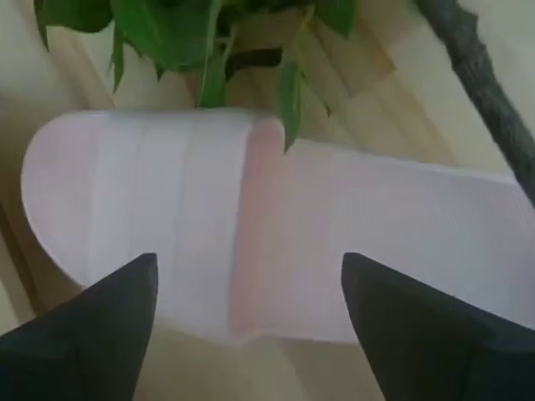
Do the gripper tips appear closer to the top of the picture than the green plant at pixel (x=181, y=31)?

No

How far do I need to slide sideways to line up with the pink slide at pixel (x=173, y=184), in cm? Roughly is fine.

Left by 3 centimetres

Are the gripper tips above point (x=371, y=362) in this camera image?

Yes

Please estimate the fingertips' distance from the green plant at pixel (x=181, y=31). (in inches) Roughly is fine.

3 inches

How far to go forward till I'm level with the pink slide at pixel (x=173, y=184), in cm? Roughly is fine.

4 centimetres

